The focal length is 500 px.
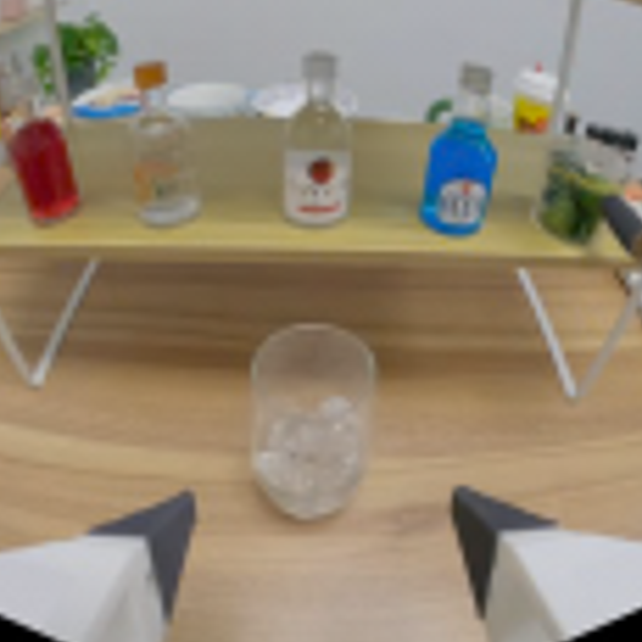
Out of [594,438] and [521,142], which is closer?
[594,438]

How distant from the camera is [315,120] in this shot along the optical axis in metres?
0.24

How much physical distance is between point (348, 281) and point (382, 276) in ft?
0.12

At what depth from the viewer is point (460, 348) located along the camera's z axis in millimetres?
432

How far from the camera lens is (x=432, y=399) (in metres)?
0.39

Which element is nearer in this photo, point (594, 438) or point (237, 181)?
point (237, 181)

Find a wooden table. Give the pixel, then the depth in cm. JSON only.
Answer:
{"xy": [25, 432], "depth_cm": 34.5}

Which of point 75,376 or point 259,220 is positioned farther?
point 75,376

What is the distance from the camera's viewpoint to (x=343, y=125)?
0.25 m

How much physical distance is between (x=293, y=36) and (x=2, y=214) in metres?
1.84

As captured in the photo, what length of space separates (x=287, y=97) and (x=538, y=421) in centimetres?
55.4

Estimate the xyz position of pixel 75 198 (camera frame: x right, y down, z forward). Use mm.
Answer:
(-163, -78, 287)

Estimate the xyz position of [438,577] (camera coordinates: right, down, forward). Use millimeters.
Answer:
(77, 173, 287)

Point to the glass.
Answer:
(309, 421)

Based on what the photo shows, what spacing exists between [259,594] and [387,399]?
0.611ft

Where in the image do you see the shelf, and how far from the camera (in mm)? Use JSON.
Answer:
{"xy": [287, 231], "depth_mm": 281}

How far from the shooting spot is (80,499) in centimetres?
31.2

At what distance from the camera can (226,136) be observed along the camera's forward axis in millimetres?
379

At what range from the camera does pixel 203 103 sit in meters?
0.64

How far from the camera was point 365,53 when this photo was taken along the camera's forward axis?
1.81 metres
